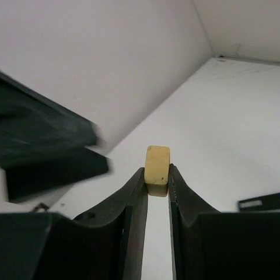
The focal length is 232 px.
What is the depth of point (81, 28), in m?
0.565
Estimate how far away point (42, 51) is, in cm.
53.6
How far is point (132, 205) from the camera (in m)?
0.085
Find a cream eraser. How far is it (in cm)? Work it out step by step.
Location: (157, 168)
Edges: (154, 195), (159, 145)
Span in the image = √((159 − 154)² + (195 − 145)²) = 50 px
True span ≈ 2.9 cm
Depth = focal length × true span ÷ span in the image = 232 × 2.9 ÷ 50 = 13.5 cm
